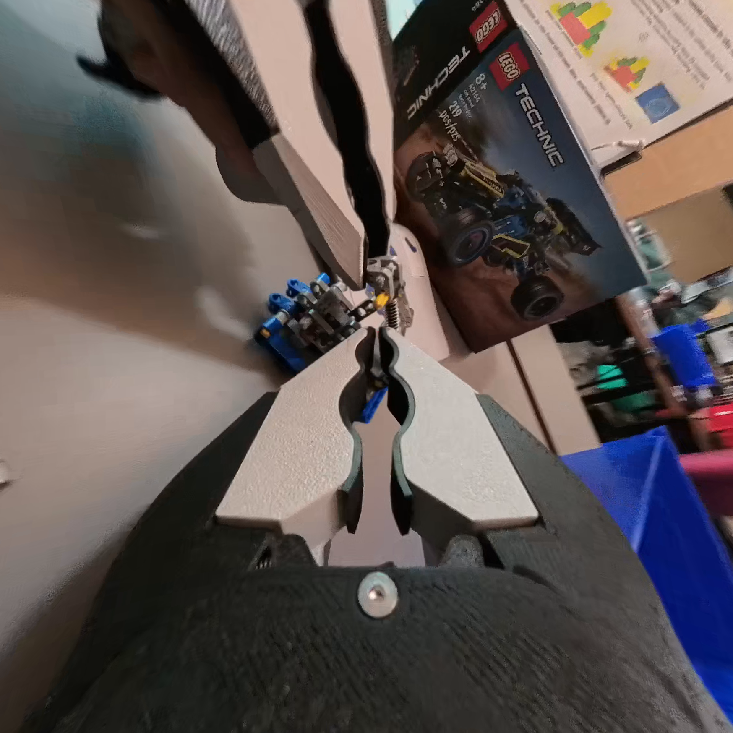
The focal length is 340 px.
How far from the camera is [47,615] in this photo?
0.341 feet

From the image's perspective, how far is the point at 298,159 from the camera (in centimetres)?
10.8

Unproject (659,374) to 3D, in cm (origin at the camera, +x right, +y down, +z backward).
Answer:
(108.6, 2.8, -121.3)

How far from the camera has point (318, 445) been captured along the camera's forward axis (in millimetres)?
79

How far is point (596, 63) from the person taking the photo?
30.3 centimetres

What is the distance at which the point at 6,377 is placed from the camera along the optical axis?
11.4cm

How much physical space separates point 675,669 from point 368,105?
166mm

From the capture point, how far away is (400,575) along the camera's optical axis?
52 millimetres

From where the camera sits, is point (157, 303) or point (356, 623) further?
point (157, 303)

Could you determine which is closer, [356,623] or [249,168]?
[356,623]

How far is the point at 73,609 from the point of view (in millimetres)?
108

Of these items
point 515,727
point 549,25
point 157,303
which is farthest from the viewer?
point 549,25

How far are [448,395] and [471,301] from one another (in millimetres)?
226

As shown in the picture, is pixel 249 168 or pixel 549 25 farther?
pixel 549 25

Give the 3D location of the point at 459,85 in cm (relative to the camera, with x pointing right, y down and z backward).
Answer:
(6.9, -20.7, -24.3)

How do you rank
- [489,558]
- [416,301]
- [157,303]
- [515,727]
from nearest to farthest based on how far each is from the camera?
1. [515,727]
2. [489,558]
3. [157,303]
4. [416,301]

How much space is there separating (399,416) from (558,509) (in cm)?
5.2

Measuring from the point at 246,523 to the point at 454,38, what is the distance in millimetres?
327

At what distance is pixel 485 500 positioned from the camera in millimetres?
67

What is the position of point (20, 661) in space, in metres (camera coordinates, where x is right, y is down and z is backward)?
(-0.095, 0.082, -0.098)

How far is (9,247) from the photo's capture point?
0.125 m

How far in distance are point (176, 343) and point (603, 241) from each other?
271 mm

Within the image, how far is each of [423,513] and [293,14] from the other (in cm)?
14.2
